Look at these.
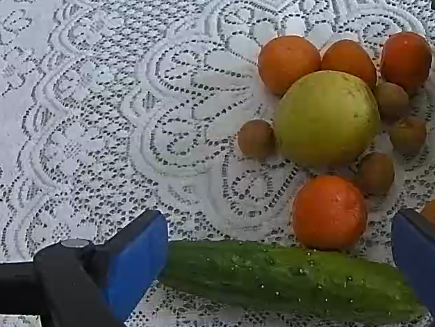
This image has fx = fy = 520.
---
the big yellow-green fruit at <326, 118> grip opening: 68 millimetres
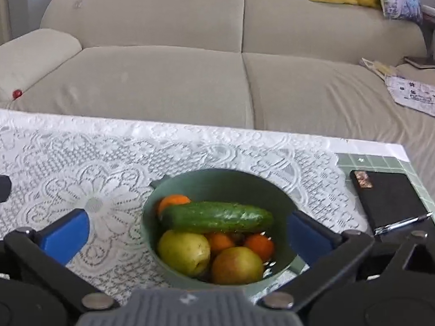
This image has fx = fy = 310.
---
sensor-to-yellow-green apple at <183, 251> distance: 341 millimetres
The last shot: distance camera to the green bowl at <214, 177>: 438 millimetres
